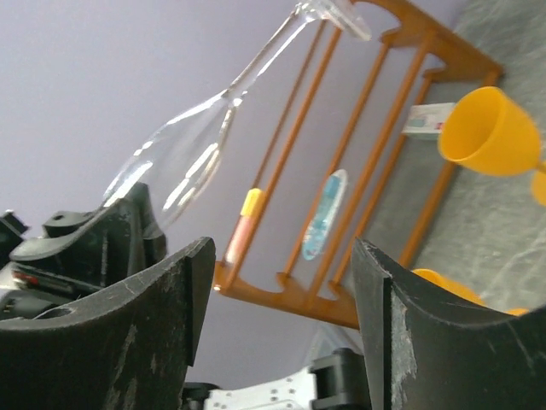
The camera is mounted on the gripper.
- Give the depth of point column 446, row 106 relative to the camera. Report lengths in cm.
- Point column 446, row 106 is at a depth of 59.8 cm.
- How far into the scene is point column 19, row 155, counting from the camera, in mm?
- In this image, the depth of point column 19, row 155 is roughly 626 mm.
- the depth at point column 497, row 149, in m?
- The depth of point column 497, row 149 is 0.357 m.
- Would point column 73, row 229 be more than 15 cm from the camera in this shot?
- Yes
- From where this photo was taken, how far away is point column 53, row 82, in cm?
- Point column 53, row 82 lies at roughly 61.7 cm from the camera.
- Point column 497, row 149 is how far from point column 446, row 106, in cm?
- Measured in 3D, the distance from point column 446, row 106 to point column 497, row 149 is 27.3 cm.
